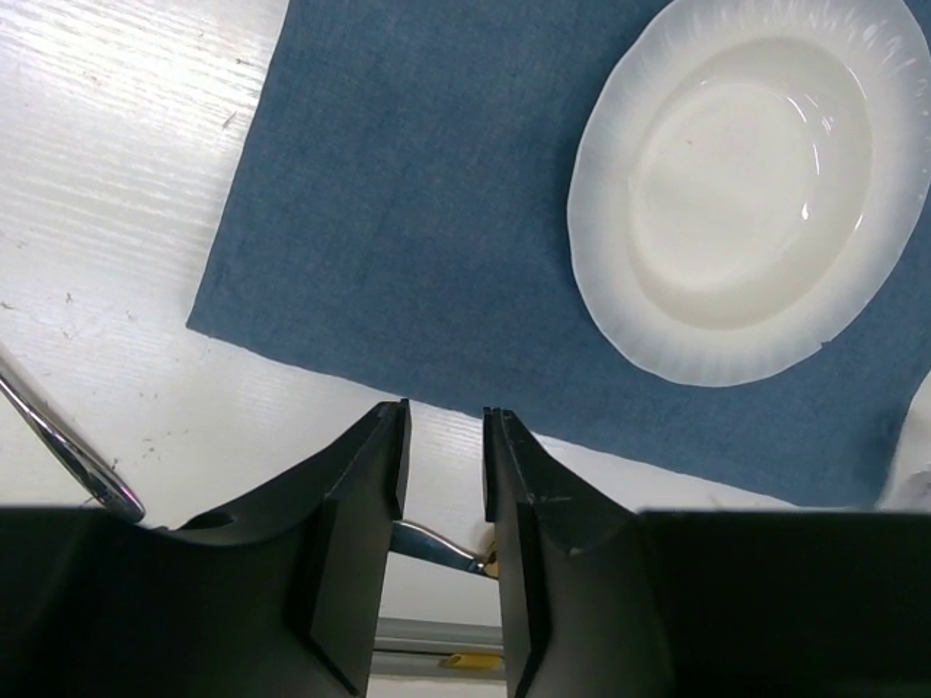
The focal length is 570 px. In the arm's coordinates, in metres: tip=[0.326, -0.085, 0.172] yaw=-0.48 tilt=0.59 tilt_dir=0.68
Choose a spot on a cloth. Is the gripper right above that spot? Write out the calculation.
Cloth: pixel (389, 255)
Where the gripper would land: (374, 286)
Error right in the picture ≈ 0.008 m
Error up in the picture ≈ 0.015 m
Picture right, in the arm's axes = (cos(yaw), sin(yaw)) = (cos(-0.48), sin(-0.48)) = (0.887, -0.462)
Picture up, in the arm's axes = (-sin(yaw), cos(yaw)) = (0.462, 0.887)
Move = error right × picture right + error up × picture up = 0.008 × (0.887, -0.462) + 0.015 × (0.462, 0.887) = (0.014, 0.010) m
Goal = tip + move = (0.326, -0.085) + (0.014, 0.010) = (0.340, -0.075) m
Length of the move = √(0.014² + 0.010²) = 0.017 m
Lined up (within 0.02 m)? 0.017 < 0.02, so yes
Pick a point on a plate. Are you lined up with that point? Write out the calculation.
Plate: pixel (748, 192)
Where the gripper would land: (374, 286)
Error right in the picture ≈ 0.205 m
Error up in the picture ≈ 0.045 m
Picture right, in the arm's axes = (cos(yaw), sin(yaw)) = (cos(-0.48), sin(-0.48)) = (0.887, -0.462)
Picture up, in the arm's axes = (-sin(yaw), cos(yaw)) = (0.462, 0.887)
Move = error right × picture right + error up × picture up = 0.205 × (0.887, -0.462) + 0.045 × (0.462, 0.887) = (0.203, -0.055) m
Goal = tip + move = (0.326, -0.085) + (0.203, -0.055) = (0.529, -0.140) m
Length of the move = √(0.203² + (-0.055)²) = 0.210 m
Lined up (within 0.02 m)? 0.210 ≥ 0.02, so no
